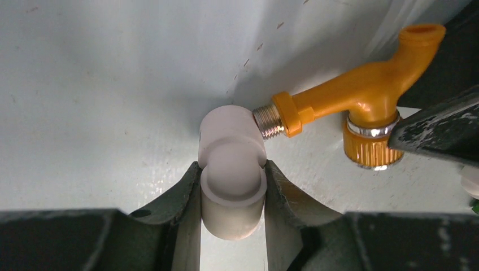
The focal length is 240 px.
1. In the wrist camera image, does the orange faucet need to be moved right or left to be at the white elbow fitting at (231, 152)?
left
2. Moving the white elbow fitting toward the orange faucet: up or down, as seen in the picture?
up
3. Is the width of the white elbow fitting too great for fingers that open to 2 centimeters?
Yes.
